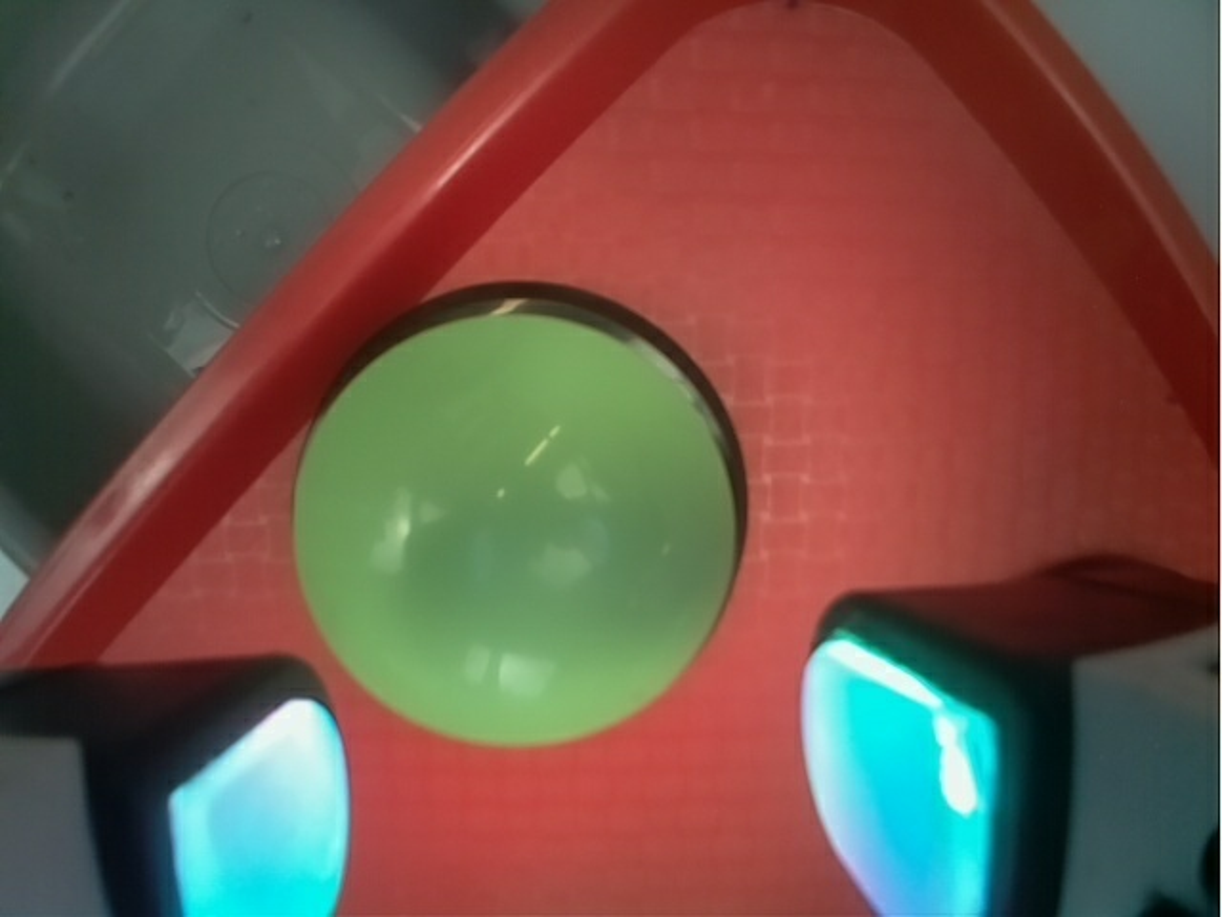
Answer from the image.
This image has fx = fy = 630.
Prompt: So how far away from us is the green button in this picture? Report lengths in cm.
Response: 9.7

Prompt: How wide should I open the fingers to get around the green button? Report lengths in cm.
Response: 7.0

